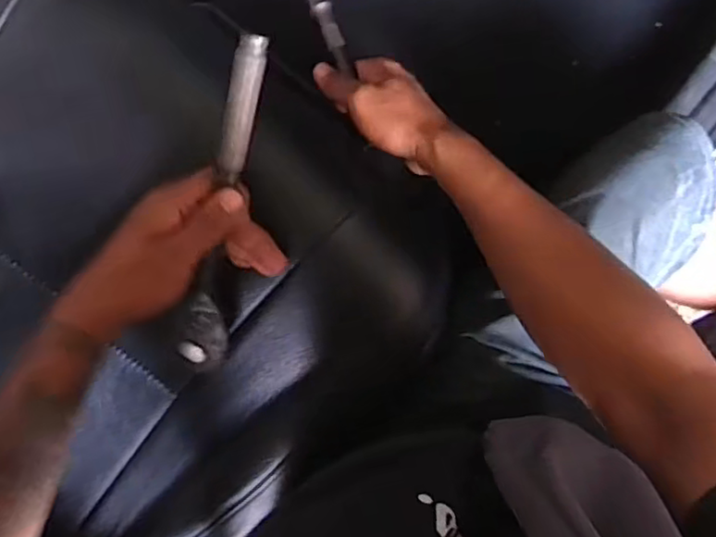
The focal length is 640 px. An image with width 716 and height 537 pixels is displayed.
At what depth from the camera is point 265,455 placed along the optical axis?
50.7cm

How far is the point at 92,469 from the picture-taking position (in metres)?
0.554

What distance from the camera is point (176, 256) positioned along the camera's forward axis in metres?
0.410

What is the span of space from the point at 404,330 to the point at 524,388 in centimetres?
10.7

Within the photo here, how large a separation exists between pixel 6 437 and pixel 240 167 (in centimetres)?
21.2

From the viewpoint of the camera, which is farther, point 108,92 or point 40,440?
point 108,92

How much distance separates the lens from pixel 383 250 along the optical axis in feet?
1.635

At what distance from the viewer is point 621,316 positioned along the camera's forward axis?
391mm

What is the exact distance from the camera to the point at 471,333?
53.2 cm

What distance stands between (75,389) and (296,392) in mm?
161

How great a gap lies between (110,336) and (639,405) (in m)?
0.331

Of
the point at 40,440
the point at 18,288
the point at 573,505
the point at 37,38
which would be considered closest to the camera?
the point at 573,505

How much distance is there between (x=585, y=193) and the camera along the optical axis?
20.29 inches

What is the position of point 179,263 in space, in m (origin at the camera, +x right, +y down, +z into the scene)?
(-0.116, -0.003, 0.412)

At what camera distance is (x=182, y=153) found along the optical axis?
1.626ft

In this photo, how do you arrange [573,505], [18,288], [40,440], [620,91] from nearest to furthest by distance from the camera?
[573,505], [40,440], [18,288], [620,91]

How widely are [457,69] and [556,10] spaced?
128 mm

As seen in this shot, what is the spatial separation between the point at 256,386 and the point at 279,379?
19 mm

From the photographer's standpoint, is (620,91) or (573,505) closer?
(573,505)

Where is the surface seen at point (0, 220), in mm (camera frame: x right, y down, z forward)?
(-275, -37, 491)

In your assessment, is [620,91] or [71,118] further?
[620,91]

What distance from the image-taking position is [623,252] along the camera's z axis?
1.668 feet

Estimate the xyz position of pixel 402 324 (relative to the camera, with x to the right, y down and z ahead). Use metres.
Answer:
(0.035, 0.043, 0.493)
